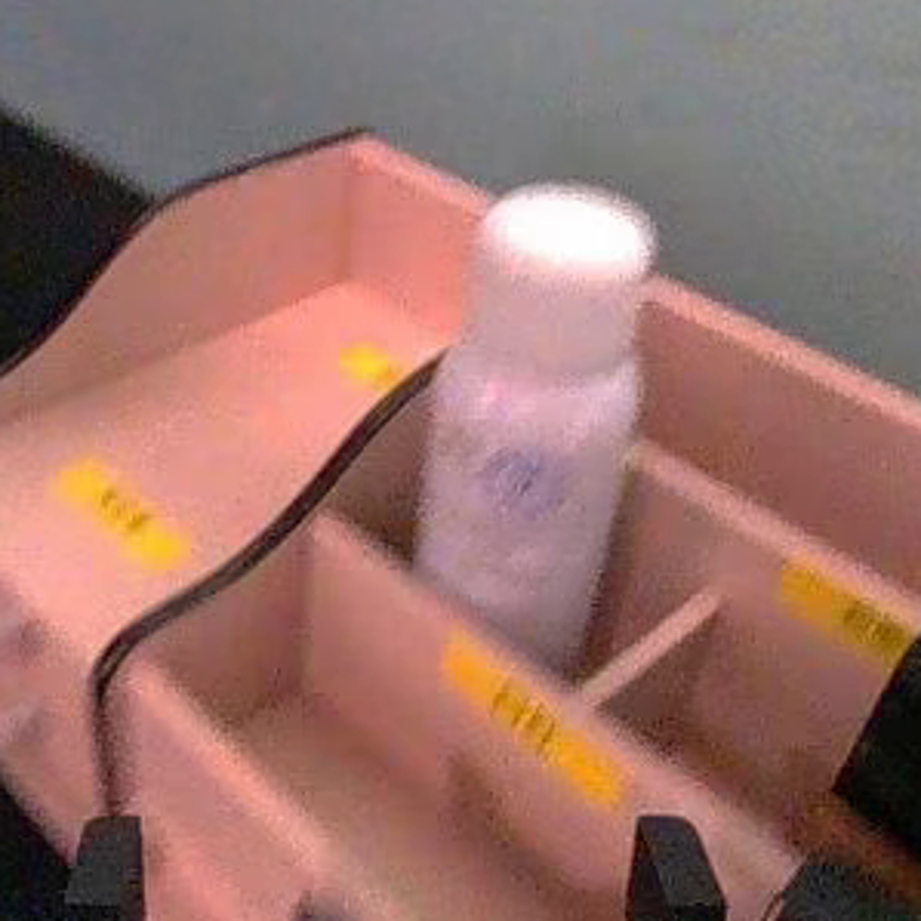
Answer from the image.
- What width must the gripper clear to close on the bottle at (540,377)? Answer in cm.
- Just about 4.2 centimetres.
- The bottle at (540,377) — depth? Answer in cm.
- Looks like 24.4 centimetres.
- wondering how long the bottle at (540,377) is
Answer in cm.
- around 9.9 centimetres
